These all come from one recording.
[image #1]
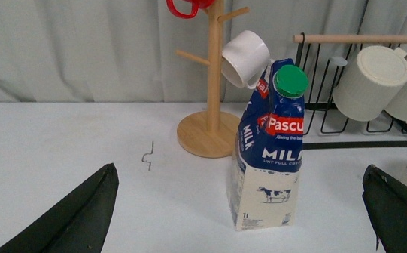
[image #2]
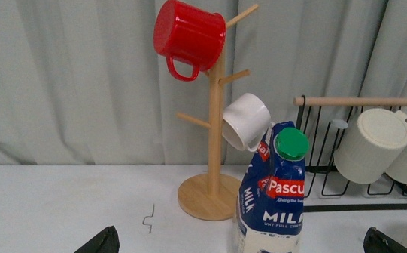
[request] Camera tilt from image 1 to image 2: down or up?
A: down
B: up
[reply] B: up
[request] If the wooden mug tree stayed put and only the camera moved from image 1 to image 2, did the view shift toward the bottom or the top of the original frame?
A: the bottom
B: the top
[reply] B: the top
